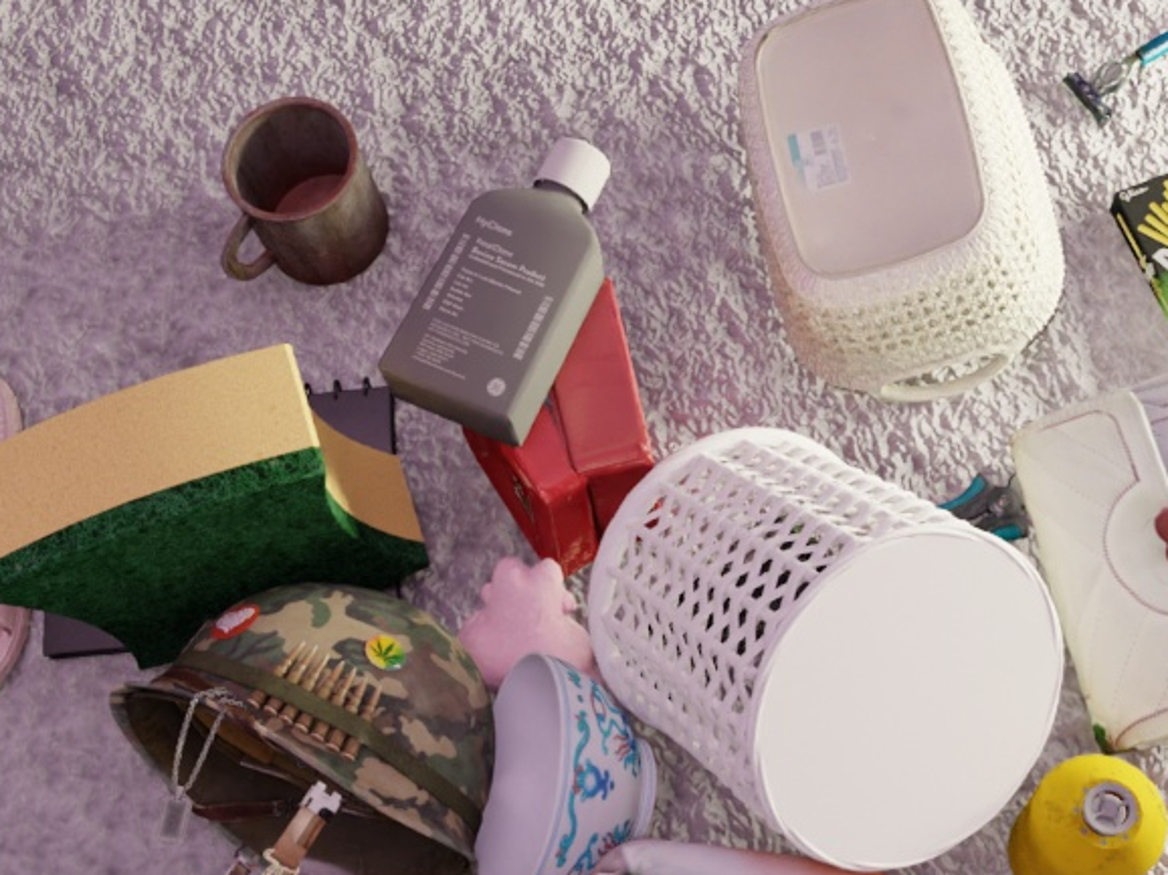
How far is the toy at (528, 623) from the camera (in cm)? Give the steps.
Endpoints: (457, 636), (589, 636)
True span ≈ 8.0 cm
Apparent span = 589 - 457 = 132 px
Focal length ≈ 1850 px
Distance from the camera = focal length * true span / apparent span = 1850 * 8.0 / 132 = 112.1 cm
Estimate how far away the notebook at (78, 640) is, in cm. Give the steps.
Endpoints: (40, 643), (392, 393)
True span ≈ 28.0 cm
Apparent span = sqrt((392 - 40)^2 + (643 - 393)^2) = 432 px
Distance from the camera = focal length * true span / apparent span = 1850 * 28.0 / 432 = 119.9 cm
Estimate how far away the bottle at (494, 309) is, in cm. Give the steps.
Endpoints: (589, 142), (439, 417)
True span ≈ 17.6 cm
Apparent span = sqrt((589 - 439)^2 + (417 - 142)^2) = 313 px
Distance from the camera = focal length * true span / apparent span = 1850 * 17.6 / 313 = 104.0 cm
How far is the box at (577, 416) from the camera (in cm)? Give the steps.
Endpoints: (608, 279), (564, 574)
True span ≈ 18.0 cm
Apparent span = sqrt((608 - 564)^2 + (574 - 279)^2) = 298 px
Distance from the camera = focal length * true span / apparent span = 1850 * 18.0 / 298 = 111.7 cm
